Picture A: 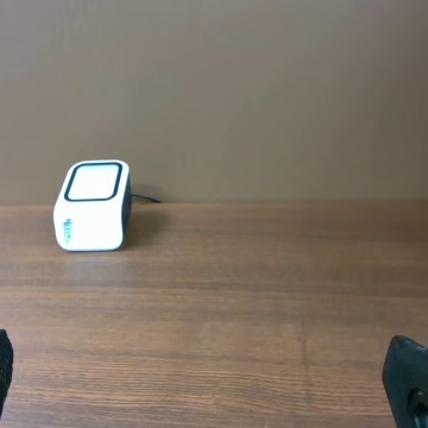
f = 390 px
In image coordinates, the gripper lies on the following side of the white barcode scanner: right.
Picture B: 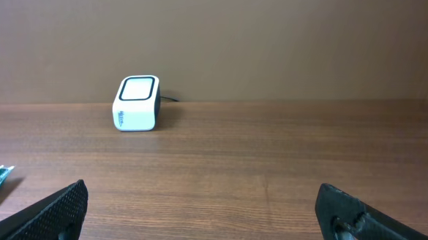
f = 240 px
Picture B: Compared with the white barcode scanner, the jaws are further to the right in the image.
